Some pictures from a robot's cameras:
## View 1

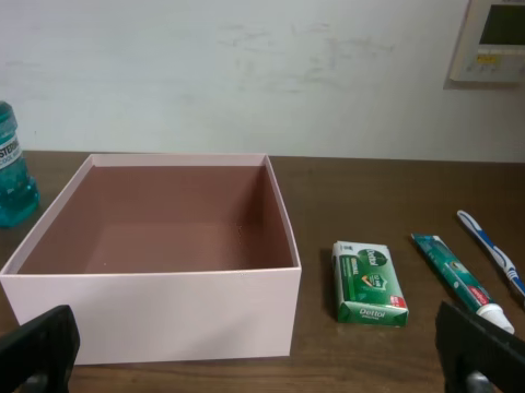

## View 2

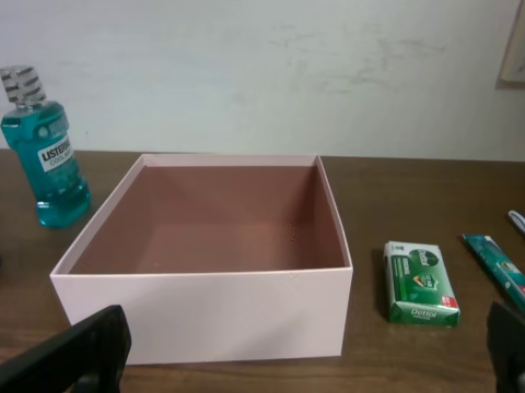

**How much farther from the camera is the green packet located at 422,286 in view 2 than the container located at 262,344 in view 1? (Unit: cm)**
4.5

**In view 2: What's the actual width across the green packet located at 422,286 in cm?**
5.6

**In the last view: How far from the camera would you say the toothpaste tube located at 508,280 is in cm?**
33.7

